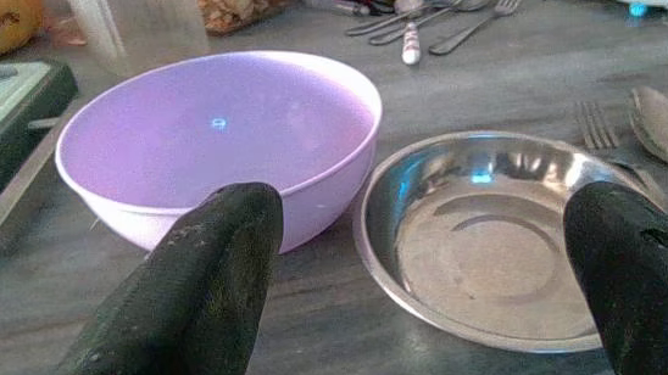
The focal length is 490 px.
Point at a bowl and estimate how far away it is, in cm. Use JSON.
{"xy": [285, 121], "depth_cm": 27.2}
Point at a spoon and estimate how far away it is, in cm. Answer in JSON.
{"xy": [664, 130], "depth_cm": 30.1}
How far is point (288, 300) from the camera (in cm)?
21.2
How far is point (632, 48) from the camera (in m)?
0.44
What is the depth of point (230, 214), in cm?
7.9
